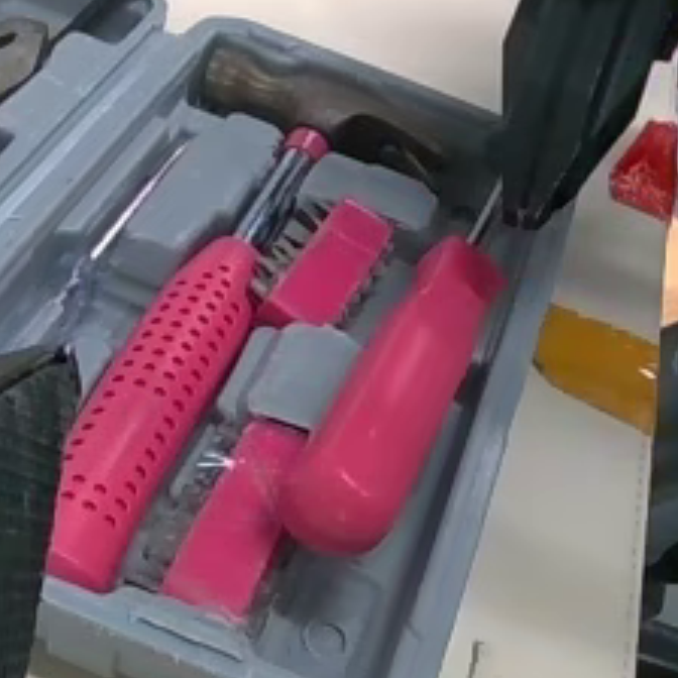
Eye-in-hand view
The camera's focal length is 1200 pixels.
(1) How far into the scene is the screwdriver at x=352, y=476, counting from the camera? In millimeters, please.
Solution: ~227 millimetres.
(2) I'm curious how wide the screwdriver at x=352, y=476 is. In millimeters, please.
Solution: ~21 millimetres.
